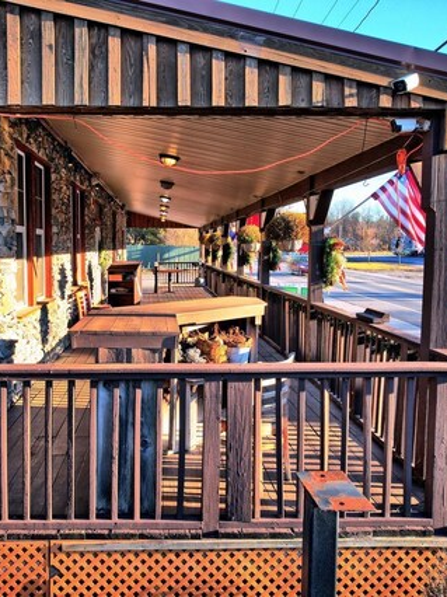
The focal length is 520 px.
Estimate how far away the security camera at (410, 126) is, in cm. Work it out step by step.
Edges: (390, 125), (430, 125)
Physical size ≈ 25.3 cm
Size in pixels = 430 - 390 = 40 px
Depth = focal length · physical size / size in pixels = 520 · 25.3 / 40 = 328.9 cm
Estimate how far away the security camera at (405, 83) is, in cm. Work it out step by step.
Edges: (391, 88), (420, 79)
Physical size ≈ 17.5 cm
Size in pixels = √((420 - 391)² + (88 - 79)²) = 30 px
Depth = focal length · physical size / size in pixels = 520 · 17.5 / 30 = 303.3 cm
